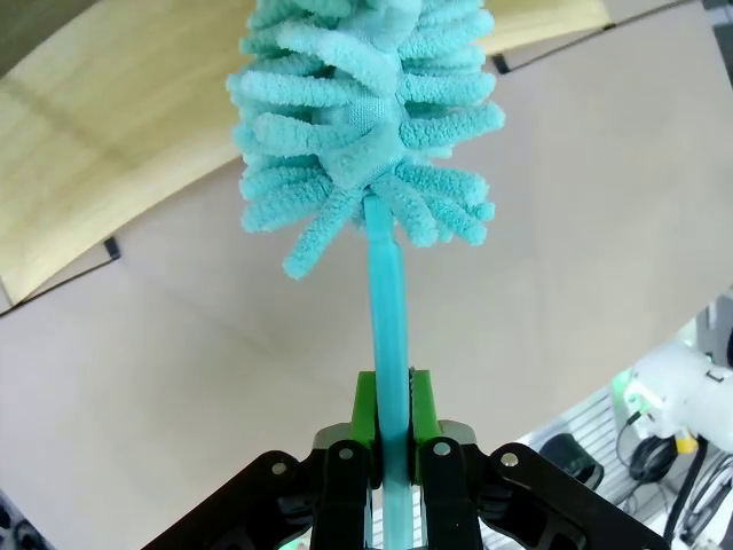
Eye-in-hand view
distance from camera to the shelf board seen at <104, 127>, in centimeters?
30.6 cm
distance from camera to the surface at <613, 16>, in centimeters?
34.3 cm
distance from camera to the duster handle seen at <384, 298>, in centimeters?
11.0 cm
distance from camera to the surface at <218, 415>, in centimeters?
38.4 cm
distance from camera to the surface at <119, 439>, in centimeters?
37.5 cm
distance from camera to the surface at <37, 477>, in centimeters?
37.1 cm
